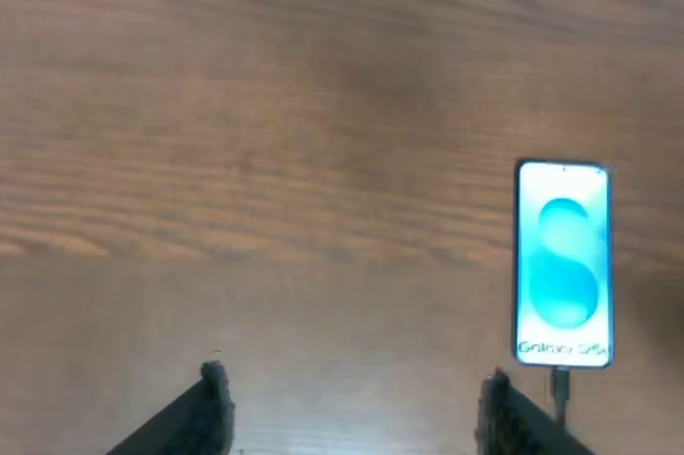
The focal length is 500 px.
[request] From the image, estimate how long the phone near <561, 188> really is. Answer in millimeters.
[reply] 158 mm
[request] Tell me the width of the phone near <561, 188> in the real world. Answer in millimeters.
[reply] 75 mm
